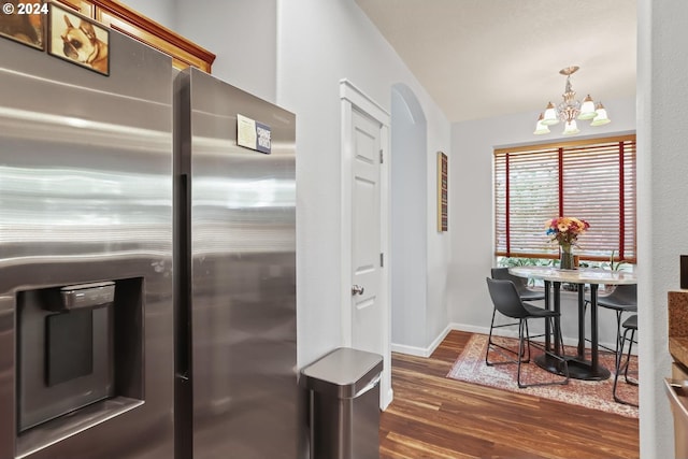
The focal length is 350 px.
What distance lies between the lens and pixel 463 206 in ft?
15.0

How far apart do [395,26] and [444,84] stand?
45.7 inches

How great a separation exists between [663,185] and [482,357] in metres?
2.84

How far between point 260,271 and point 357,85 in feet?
5.01

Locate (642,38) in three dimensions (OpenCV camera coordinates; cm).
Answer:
(100, -64, 116)

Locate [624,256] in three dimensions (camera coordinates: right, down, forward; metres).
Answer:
(3.05, 0.29, 3.76)

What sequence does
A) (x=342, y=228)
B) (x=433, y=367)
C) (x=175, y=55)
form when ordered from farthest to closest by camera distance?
1. (x=433, y=367)
2. (x=342, y=228)
3. (x=175, y=55)

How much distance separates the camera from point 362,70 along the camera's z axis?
90.7 inches

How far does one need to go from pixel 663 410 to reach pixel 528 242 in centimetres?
344

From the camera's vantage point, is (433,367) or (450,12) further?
(433,367)

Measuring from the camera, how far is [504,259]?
14.4 feet

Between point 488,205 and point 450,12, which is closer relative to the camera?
point 450,12

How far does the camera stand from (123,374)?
31.7 inches

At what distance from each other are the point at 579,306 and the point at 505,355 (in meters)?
0.87

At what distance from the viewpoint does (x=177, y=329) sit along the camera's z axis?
99 centimetres

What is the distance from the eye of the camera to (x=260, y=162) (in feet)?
4.08

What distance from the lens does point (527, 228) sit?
4.25 m

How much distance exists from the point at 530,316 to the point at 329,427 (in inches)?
87.3

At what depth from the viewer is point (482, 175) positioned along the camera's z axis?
14.6 feet

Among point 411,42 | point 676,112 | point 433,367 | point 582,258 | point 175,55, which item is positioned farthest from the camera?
point 582,258

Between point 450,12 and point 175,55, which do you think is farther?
point 450,12

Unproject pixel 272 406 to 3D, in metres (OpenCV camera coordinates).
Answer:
(-0.26, 0.64, 1.24)

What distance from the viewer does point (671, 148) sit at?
3.59ft
